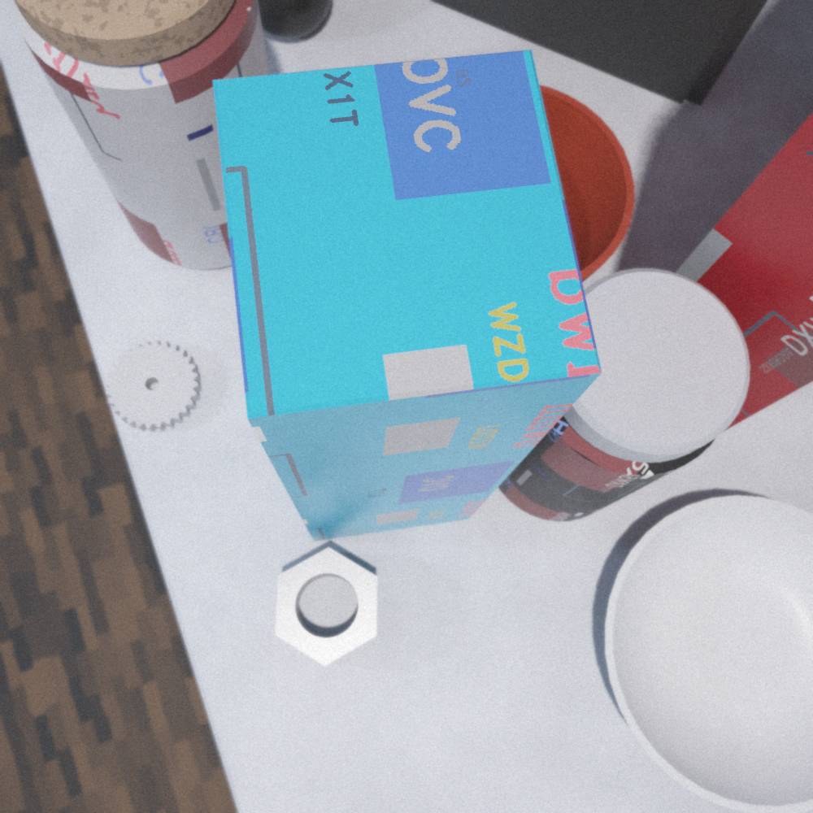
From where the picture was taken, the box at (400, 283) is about 157 millimetres away.
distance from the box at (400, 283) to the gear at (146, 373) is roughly 227 millimetres
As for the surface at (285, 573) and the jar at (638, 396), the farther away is the surface at (285, 573).
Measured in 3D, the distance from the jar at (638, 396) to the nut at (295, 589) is 159 millimetres.
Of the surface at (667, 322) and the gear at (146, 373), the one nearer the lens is the surface at (667, 322).
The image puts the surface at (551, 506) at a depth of 320 millimetres.
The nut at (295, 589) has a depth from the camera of 323 millimetres.
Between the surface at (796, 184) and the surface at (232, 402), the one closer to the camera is the surface at (796, 184).
